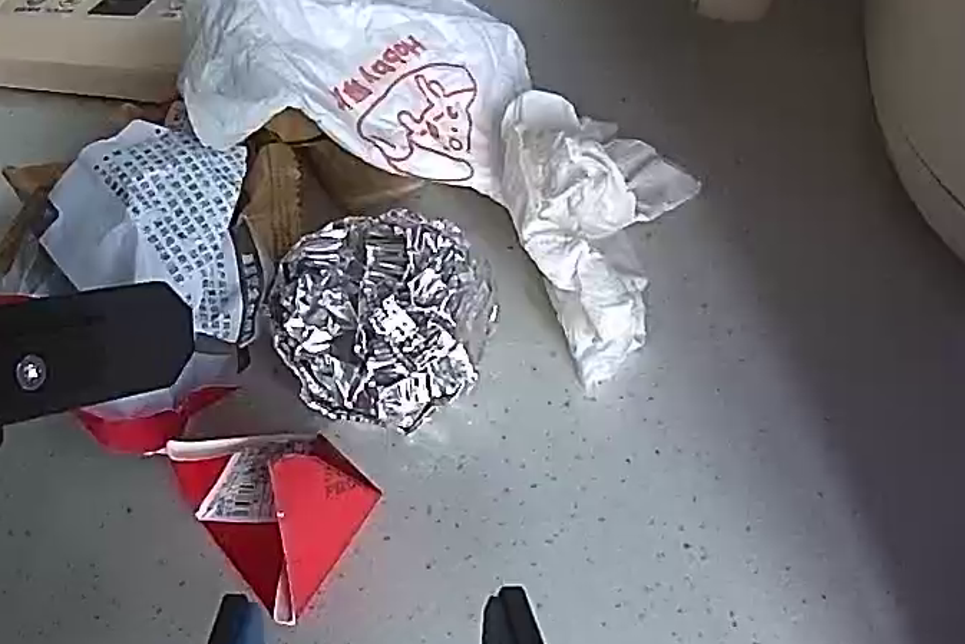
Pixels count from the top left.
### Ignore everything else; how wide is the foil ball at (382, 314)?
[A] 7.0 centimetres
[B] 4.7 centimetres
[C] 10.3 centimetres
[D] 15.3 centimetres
B

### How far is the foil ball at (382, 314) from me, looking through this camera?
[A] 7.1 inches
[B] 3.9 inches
A

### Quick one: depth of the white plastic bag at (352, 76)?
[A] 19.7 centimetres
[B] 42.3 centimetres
A

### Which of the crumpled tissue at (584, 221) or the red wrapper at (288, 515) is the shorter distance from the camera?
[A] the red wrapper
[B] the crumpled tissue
A

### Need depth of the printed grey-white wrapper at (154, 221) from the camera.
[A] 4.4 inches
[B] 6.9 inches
B

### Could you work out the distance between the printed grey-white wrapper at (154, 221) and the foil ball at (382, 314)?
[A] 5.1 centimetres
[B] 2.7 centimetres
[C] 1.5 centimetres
A

